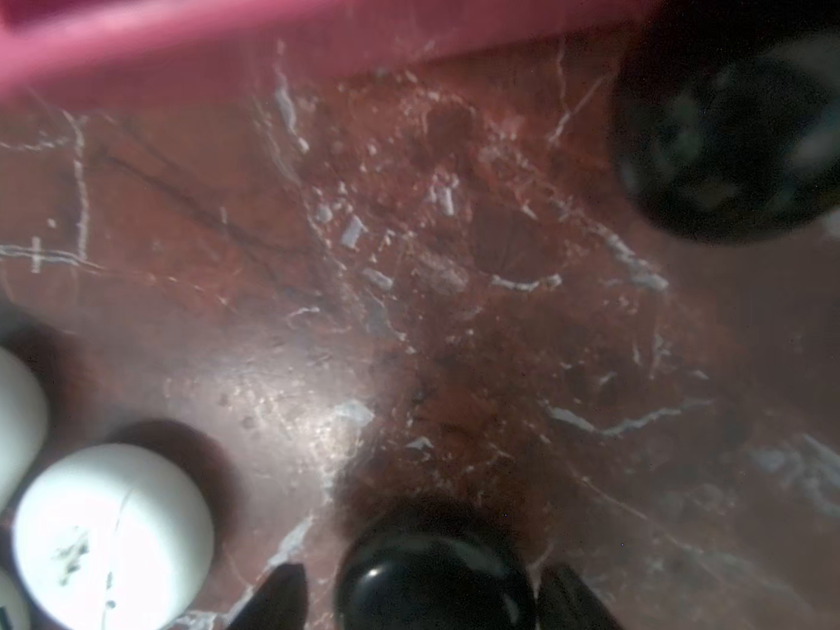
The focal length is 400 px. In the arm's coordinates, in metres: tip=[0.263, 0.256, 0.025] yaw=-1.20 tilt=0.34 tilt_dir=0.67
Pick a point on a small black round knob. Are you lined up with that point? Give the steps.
Small black round knob: pixel (435, 592)
Going straight down, the gripper lands at: (421, 583)
Gap right in the picture ≈ 0.004 m
Gap up in the picture ≈ 0.001 m
Picture right, in the arm's axes = (cos(yaw), sin(yaw)) = (cos(-1.20), sin(-1.20)) = (0.362, -0.932)
Picture up, in the arm's axes = (-sin(yaw), cos(yaw)) = (0.932, 0.362)
Move = gap right × picture right + gap up × picture up = 0.004 × (0.362, -0.932) + 0.001 × (0.932, 0.362) = (0.002, -0.003) m
Goal = tip + move = (0.263, 0.256) + (0.002, -0.003) = (0.265, 0.253) m
Distance to move = √(0.002² + (-0.003)²) = 0.004 m
Lined up (within 0.02 m)? 0.004 < 0.02, so yes
